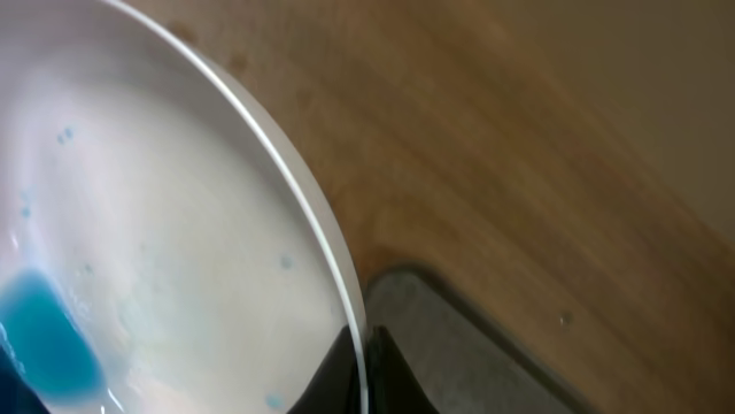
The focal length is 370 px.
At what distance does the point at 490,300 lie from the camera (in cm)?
36.7

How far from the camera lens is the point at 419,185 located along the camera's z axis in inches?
14.52

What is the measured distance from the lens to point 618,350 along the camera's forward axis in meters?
0.409

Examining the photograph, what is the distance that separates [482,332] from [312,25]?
0.341 meters

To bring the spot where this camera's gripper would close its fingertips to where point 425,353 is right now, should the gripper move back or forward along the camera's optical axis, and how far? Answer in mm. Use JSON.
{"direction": "forward", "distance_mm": 234}

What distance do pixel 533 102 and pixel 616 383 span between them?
32.8 centimetres

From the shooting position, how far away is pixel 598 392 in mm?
387

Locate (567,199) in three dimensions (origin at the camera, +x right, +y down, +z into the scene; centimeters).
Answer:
(23.9, -0.7, 43.4)

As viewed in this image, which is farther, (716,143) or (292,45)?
(716,143)

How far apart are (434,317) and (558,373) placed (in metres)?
0.153

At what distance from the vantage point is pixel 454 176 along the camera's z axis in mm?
386

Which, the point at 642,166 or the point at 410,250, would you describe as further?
the point at 642,166

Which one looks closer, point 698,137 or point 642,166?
point 698,137

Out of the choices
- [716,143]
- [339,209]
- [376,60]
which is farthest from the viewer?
[716,143]

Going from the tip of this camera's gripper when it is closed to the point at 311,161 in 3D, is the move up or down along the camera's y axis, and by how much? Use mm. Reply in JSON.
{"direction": "up", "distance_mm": 74}

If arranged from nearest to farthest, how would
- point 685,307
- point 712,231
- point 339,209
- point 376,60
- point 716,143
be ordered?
point 339,209
point 376,60
point 716,143
point 685,307
point 712,231

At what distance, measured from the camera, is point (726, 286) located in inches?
19.61

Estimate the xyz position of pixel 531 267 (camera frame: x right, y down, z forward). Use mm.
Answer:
(177, 65, 393)

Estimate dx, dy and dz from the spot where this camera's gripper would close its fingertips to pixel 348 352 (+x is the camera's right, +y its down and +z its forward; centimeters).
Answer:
(-0.3, -0.5, -1.9)

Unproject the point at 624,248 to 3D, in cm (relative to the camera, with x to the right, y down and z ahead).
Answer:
(31.6, 5.2, 44.8)

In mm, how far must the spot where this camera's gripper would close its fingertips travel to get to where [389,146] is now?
289

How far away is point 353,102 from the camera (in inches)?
14.32

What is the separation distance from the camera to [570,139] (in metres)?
0.458

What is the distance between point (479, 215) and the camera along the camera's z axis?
38.6 centimetres

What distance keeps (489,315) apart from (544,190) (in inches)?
6.44

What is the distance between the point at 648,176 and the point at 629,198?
0.054 m

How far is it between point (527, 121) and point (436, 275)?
0.226 m
